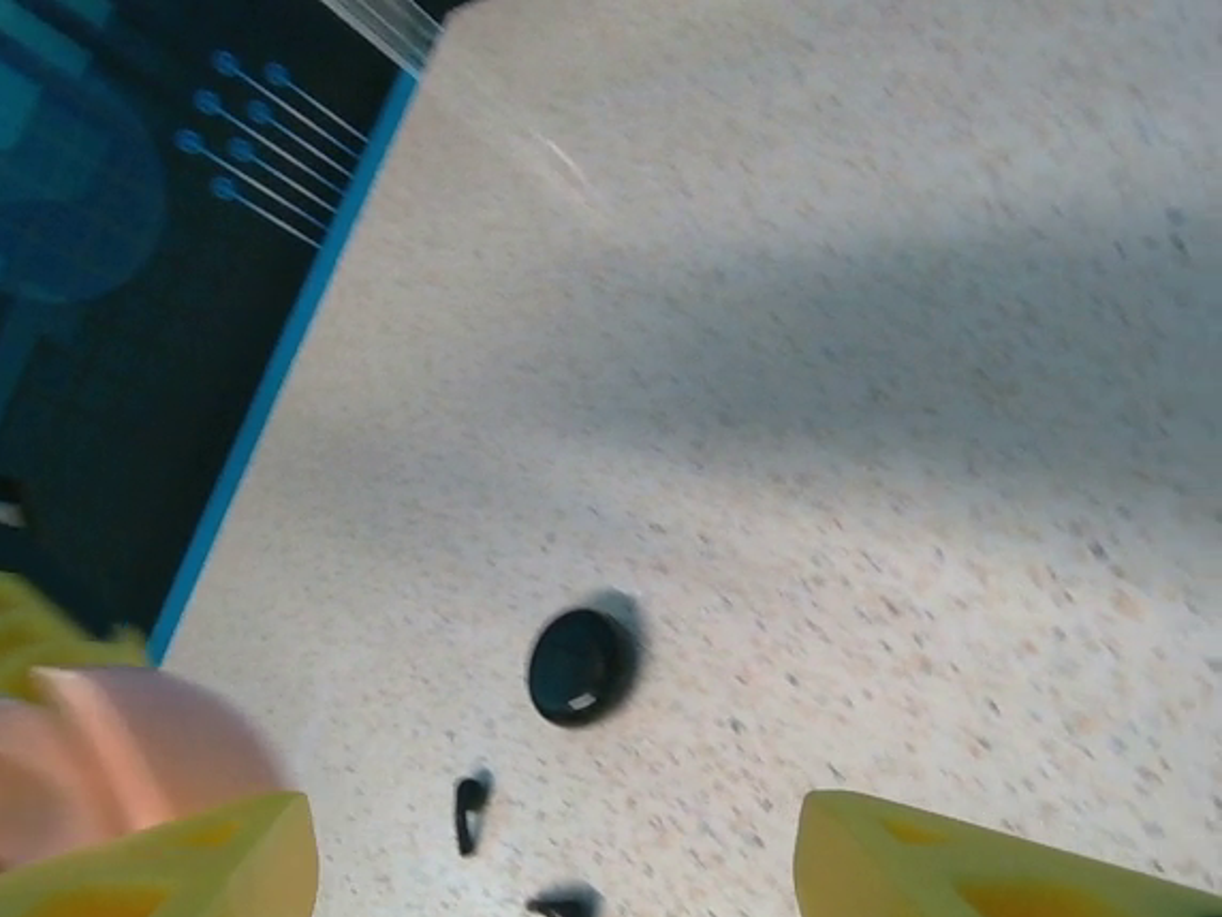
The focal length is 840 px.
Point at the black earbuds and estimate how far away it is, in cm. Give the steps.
Position in the image: (473, 809)
Endpoints: (473, 772), (473, 853)
Size in the image = 853 - 772 = 81 px
Real size ≈ 3.4 cm
Depth = focal length * real size / size in the image = 840 * 3.4 / 81 = 35.3 cm
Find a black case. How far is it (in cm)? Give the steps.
Position in the image: (582, 665)
Endpoints: (582, 610), (582, 723)
Size in the image = 723 - 610 = 113 px
Real size ≈ 4.5 cm
Depth = focal length * real size / size in the image = 840 * 4.5 / 113 = 33.5 cm
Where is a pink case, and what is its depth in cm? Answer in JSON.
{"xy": [56, 747], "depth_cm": 9.8}
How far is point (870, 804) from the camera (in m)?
0.084
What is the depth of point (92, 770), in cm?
9.7
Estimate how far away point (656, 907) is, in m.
0.289
